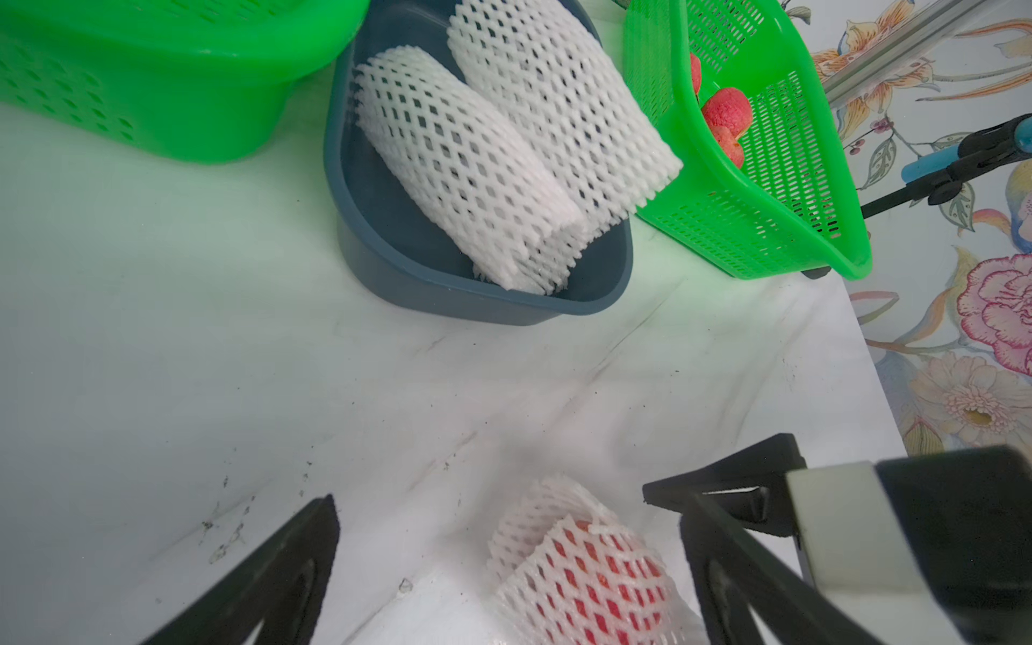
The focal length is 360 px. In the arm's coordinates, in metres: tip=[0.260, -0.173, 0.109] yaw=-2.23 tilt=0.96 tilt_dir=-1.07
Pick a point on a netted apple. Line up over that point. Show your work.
Netted apple: at (593, 581)
Where the gripper would land: (411, 496)
Gap right in the picture: about 0.056 m
Gap up in the picture: about -0.027 m
Picture right, in the arm's axes = (cos(yaw), sin(yaw)) = (cos(-2.23), sin(-2.23)) = (-0.612, -0.790)
Picture up, in the arm's axes = (-sin(yaw), cos(yaw)) = (0.790, -0.612)
Move = gap right * picture right + gap up * picture up = 0.056 * (-0.612, -0.790) + (-0.027) * (0.790, -0.612) = (-0.056, -0.028) m
Target = tip + move = (0.260, -0.173) + (-0.056, -0.028) = (0.204, -0.201) m
Distance to move = sqrt((-0.056)^2 + (-0.028)^2) = 0.063 m
Already lined up (within 0.02 m)? 0.063 >= 0.02, so no
